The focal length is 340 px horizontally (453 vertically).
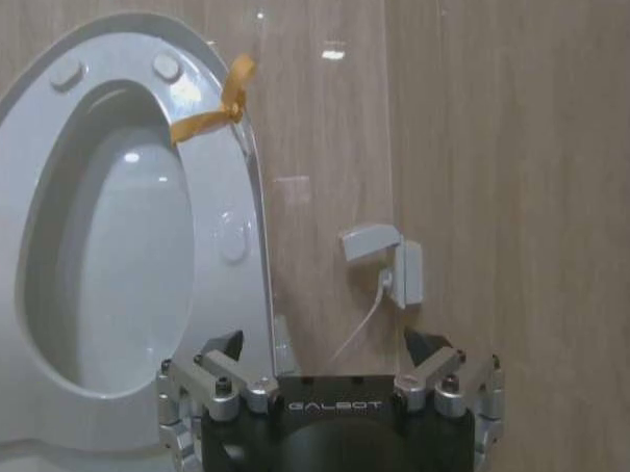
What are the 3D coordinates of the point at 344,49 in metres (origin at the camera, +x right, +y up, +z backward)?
(0.065, 0.309, -0.741)

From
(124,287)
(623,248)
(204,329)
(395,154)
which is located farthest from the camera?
(395,154)

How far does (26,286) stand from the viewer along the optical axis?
1.267 feet

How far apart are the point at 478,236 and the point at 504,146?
0.342 feet

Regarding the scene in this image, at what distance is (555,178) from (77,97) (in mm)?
572

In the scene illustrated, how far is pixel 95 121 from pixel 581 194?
574mm

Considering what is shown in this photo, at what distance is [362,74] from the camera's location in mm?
740

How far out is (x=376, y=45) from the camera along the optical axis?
2.444 feet

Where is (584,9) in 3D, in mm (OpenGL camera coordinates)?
(245, 154, -304)

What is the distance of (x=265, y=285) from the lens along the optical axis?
381mm

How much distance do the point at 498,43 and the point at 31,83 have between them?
607 mm

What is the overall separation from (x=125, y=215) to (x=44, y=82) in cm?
16.2

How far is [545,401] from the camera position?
1.208ft

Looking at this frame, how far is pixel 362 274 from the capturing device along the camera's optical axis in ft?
2.439

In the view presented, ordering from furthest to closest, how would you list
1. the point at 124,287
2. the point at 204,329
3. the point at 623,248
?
1. the point at 124,287
2. the point at 204,329
3. the point at 623,248

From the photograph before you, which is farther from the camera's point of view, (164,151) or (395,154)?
(395,154)

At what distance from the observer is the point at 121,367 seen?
446 millimetres

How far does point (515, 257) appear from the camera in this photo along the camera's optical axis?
40.4cm

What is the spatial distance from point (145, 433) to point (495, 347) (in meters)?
0.445

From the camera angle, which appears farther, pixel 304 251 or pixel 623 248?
pixel 304 251

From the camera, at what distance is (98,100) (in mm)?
452

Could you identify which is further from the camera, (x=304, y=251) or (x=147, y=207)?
(x=304, y=251)

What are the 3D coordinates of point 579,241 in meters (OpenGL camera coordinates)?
(0.252, -0.004, -0.319)
